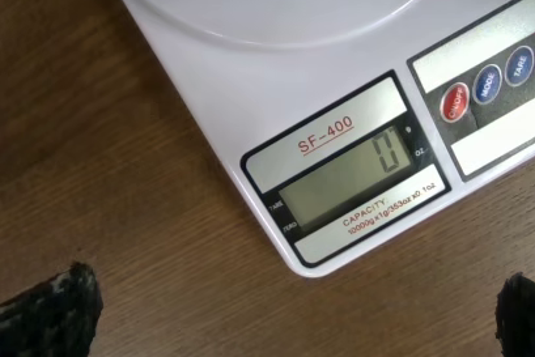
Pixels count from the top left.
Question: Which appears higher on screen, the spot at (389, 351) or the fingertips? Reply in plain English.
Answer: The fingertips are higher in the image.

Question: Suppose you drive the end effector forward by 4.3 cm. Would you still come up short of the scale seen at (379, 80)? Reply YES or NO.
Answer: YES.

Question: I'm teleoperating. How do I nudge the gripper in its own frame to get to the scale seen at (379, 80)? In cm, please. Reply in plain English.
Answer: The hand-frame displacement from the fingertips to the scale seen at (379, 80) is 2.8 cm to the right, 2.4 cm up and 8.5 cm forward.

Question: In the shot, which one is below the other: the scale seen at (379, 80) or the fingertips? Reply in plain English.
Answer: The fingertips appear below the scale seen at (379, 80) in the shot.

